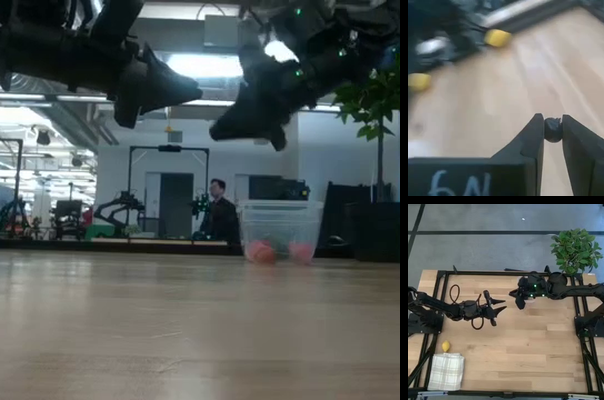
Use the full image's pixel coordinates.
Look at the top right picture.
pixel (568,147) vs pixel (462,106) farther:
Pixel (462,106).
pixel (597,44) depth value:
359 millimeters.
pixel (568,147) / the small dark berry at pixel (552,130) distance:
13 millimeters.
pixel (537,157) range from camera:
63 millimeters.
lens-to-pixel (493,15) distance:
611 millimeters.
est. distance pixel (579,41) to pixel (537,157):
394 millimeters.
